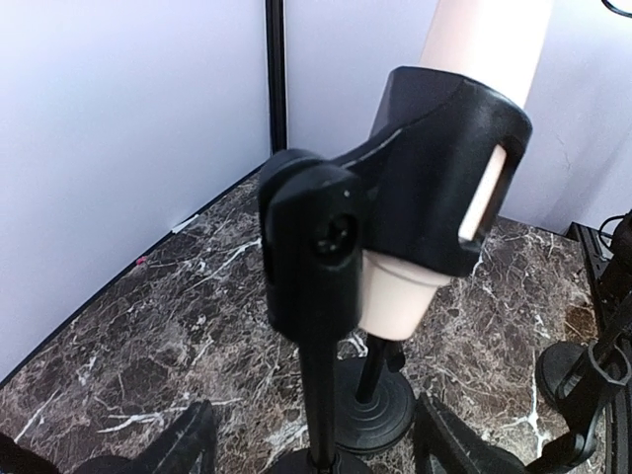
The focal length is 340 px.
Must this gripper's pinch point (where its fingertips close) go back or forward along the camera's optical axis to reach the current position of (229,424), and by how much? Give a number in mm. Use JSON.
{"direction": "forward", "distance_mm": 211}

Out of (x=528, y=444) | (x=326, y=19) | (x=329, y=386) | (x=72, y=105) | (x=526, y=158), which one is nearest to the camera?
(x=329, y=386)

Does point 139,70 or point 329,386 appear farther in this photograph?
point 139,70

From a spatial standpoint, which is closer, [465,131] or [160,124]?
[465,131]

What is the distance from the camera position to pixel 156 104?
0.480 metres

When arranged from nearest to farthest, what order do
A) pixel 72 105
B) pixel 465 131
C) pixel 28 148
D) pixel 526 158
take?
1. pixel 465 131
2. pixel 28 148
3. pixel 72 105
4. pixel 526 158

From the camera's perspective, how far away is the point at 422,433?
0.254ft

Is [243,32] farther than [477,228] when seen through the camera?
Yes

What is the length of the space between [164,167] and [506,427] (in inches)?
24.33

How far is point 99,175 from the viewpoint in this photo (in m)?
0.424

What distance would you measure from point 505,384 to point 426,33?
609 mm

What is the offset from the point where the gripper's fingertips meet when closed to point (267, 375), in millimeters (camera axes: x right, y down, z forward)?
(-47, 98, 260)

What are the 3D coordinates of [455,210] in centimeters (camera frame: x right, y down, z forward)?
(3.4, -0.6, 7.2)

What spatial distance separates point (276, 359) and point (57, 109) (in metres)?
0.420

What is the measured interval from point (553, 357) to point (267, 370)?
350 mm

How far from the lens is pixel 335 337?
8.0 cm

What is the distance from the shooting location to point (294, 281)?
0.070 m

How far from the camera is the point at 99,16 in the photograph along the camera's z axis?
32.9 cm

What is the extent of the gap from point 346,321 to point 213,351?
34.2 cm

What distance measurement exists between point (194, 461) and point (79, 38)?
0.486 m

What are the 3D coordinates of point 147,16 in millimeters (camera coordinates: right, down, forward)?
(-243, -337, 398)

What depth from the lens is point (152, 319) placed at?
412 mm

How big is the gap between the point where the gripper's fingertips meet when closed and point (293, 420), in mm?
254

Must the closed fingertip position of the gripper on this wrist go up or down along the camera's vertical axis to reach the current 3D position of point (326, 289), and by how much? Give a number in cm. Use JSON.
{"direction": "up", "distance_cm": 4.3}

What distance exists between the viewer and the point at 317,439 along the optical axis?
0.124 metres

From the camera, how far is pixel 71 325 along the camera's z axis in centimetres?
39.2

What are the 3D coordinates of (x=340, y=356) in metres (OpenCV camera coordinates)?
(0.037, 0.137, 0.374)
